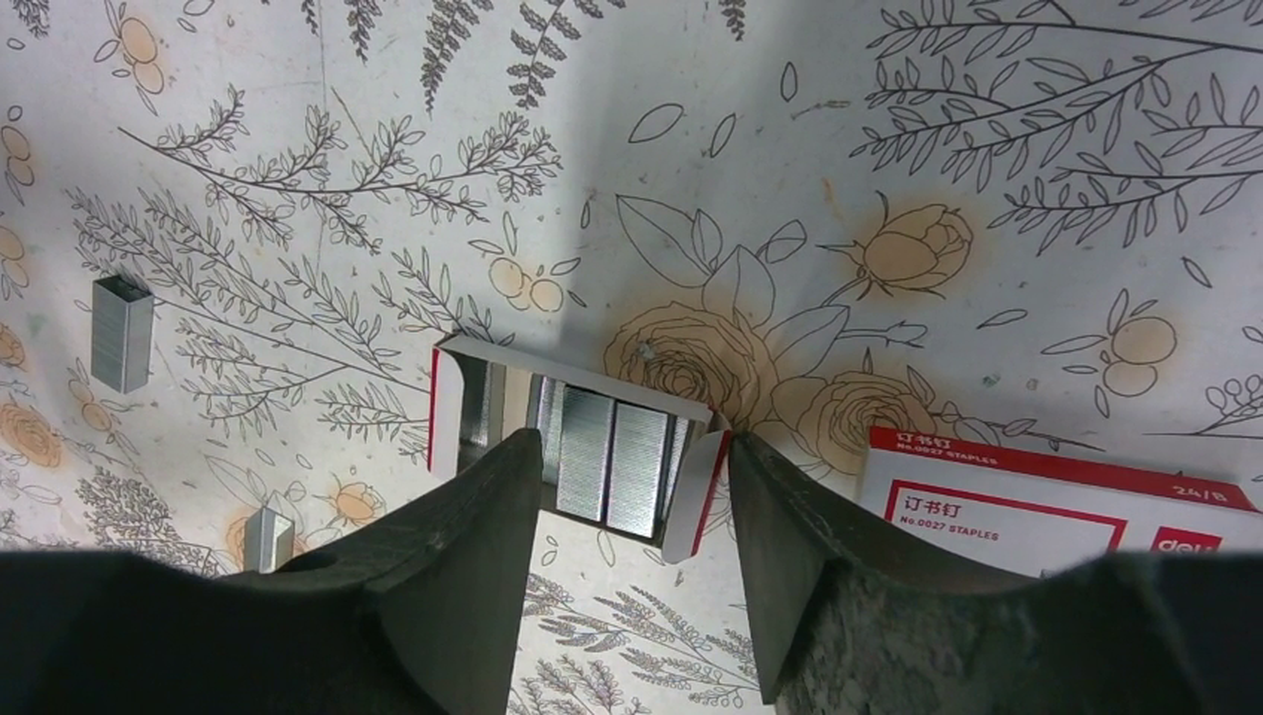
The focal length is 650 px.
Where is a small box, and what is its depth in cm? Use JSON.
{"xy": [633, 440], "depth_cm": 14.8}
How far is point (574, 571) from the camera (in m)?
0.185
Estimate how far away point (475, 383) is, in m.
0.152
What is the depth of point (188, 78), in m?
0.152
